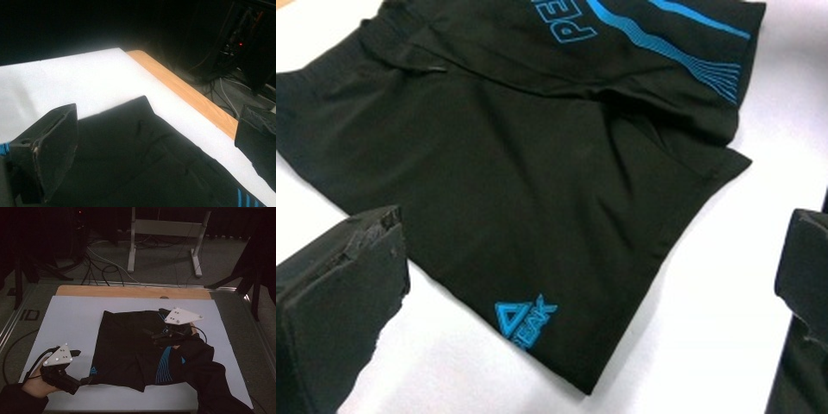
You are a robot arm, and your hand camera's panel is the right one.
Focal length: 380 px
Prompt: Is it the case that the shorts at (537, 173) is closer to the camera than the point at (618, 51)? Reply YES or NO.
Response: YES

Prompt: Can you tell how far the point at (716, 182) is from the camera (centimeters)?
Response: 25.2 cm

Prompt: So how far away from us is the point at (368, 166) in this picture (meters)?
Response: 0.256 m

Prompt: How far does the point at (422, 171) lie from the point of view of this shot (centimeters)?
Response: 25.4 cm

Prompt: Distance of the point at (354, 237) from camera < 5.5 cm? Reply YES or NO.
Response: NO

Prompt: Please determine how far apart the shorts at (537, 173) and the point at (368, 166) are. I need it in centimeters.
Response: 11.6 cm

